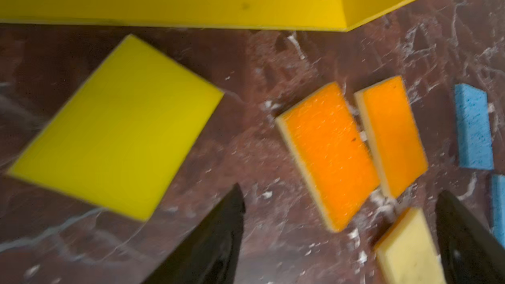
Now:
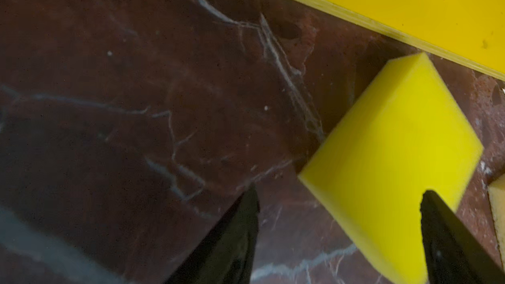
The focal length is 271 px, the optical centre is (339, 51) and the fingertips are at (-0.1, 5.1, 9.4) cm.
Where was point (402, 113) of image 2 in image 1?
[104, 88]
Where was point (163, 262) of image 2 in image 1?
out of view
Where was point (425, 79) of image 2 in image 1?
[135, 52]
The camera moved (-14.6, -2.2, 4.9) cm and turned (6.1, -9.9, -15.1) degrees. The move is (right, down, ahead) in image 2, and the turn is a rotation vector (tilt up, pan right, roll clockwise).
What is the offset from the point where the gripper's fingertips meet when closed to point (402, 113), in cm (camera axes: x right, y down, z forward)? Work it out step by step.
Match in image 1: (104, 88)
Lens distortion: small
Without the rotation = (104, 88) rotated by (-6.1, 9.9, 15.1) degrees = (169, 61)
Disparity in x = 169 - 402 = -233 px
Pixels from centre = 169 - 339 = -170 px
Depth = (focal length × move right - pixels from centre × move ahead) / disparity = (271 × (-14.6) - (-170) × 4.9) / (-233) = (-3956.6 - (-833)) / (-233) = -3123.6 / (-233) = 13.4 cm
Right of the camera ≈ 3.1 cm
Down from the camera ≈ 2.8 cm
From the fingertips = (right, down, depth) - fingertips = (3.1, 2.8, 13.4) - (-0.1, 5.1, 9.4) = (3.2, -2.3, 4.0) cm
If I closed now, would that point be between the fingertips? no
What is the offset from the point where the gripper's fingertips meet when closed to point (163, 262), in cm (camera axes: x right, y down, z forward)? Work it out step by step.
Match in image 1: out of view, so can't triangulate
Estimated depth ≈ 10.1 cm
Right of the camera ≈ -6.5 cm
Down from the camera ≈ 7.3 cm
From the fingertips = (right, down, depth) - fingertips = (-6.5, 7.3, 10.1) - (-0.1, 5.1, 9.4) = (-6.4, 2.2, 0.7) cm
If I closed now, would that point be between the fingertips? no
